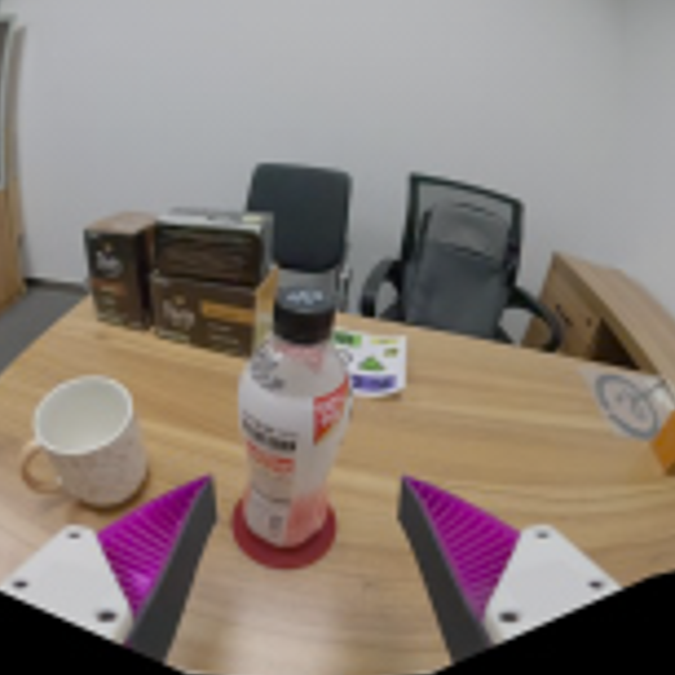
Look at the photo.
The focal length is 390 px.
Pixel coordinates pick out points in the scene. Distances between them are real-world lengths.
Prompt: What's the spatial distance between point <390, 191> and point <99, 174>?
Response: 143.9 cm

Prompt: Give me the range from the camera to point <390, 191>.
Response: 153.9 cm

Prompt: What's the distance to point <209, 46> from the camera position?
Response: 123.1 cm

